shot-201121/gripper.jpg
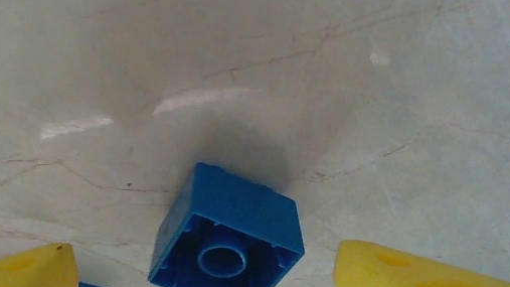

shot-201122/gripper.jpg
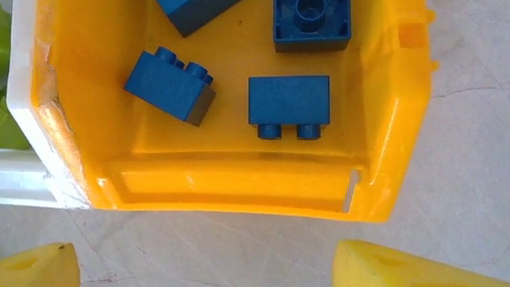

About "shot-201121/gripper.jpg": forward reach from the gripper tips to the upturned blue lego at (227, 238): 1.0 cm
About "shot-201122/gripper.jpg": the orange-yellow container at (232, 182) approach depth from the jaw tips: 5.5 cm
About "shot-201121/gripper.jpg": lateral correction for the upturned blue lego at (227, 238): Right 0.6 cm
